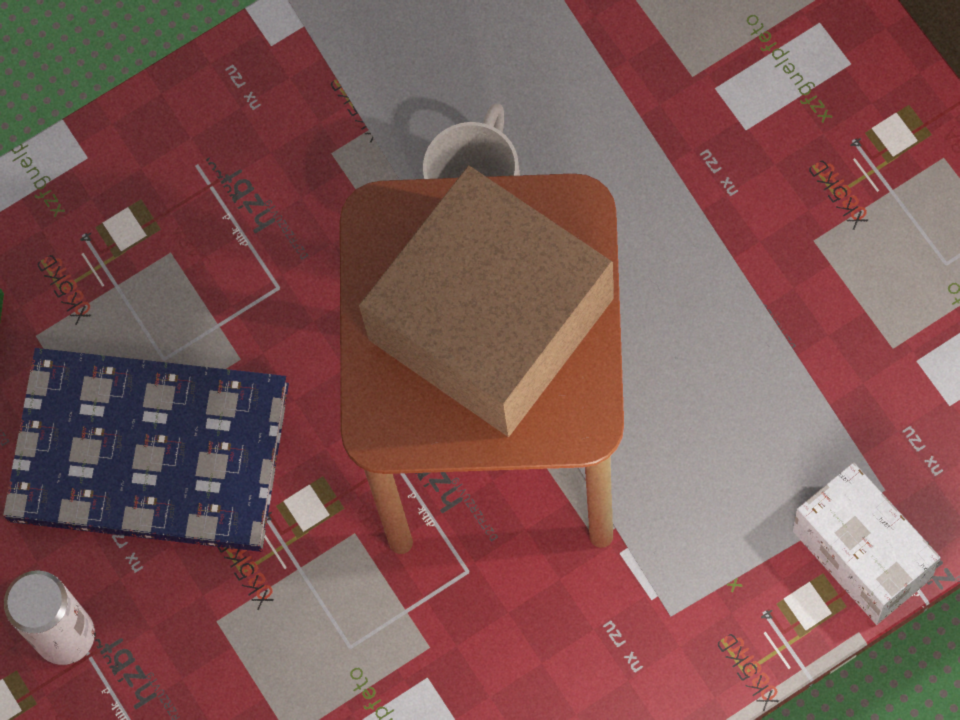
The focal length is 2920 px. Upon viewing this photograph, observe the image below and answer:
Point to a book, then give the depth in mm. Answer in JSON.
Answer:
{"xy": [147, 449], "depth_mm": 2553}

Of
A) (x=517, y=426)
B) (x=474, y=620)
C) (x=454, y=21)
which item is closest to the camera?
(x=517, y=426)

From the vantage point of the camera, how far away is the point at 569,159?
8.652 ft

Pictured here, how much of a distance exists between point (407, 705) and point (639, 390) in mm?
344

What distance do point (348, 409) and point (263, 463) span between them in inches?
12.38

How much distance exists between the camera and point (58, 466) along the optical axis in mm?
2553

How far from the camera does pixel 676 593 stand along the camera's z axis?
2.510 metres

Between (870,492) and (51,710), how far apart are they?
725mm

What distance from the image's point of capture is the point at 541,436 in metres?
2.231

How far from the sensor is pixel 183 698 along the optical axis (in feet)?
8.222

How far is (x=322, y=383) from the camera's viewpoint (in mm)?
2586

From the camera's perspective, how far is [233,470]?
100.13 inches

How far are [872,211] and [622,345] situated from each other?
25.6 cm

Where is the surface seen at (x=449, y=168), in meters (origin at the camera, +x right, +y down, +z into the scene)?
(-0.027, -0.172, 2.614)

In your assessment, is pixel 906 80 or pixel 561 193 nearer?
pixel 561 193

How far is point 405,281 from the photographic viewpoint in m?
2.184

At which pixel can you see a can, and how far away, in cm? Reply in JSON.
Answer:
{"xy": [49, 617], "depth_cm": 239.6}

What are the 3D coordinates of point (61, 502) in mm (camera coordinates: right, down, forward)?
(-365, 124, 2543)

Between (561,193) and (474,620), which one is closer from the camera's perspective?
(561,193)
